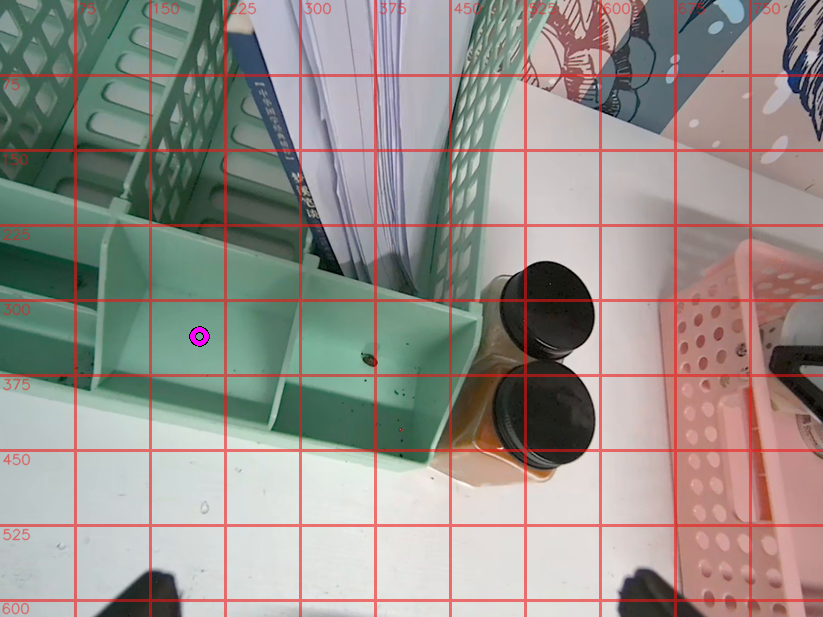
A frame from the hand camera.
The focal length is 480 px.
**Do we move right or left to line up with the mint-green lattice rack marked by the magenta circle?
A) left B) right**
A

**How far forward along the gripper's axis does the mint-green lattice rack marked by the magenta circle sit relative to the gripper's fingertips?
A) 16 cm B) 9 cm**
A

